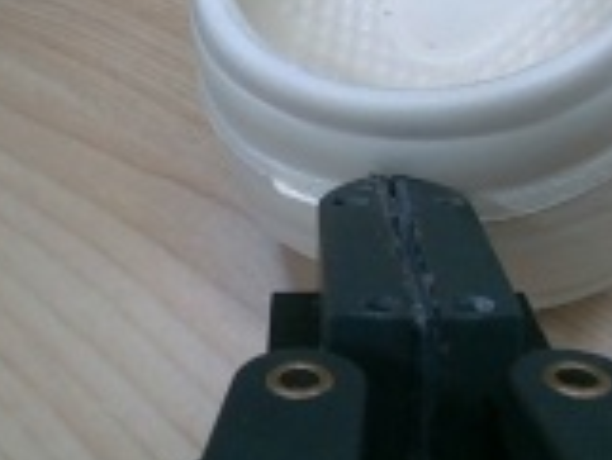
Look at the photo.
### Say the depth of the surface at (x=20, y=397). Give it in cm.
16.5 centimetres

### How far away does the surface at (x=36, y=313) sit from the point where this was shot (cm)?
17.3 centimetres

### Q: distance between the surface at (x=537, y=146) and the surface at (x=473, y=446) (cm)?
3.5 centimetres

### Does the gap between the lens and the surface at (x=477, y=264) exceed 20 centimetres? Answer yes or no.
no

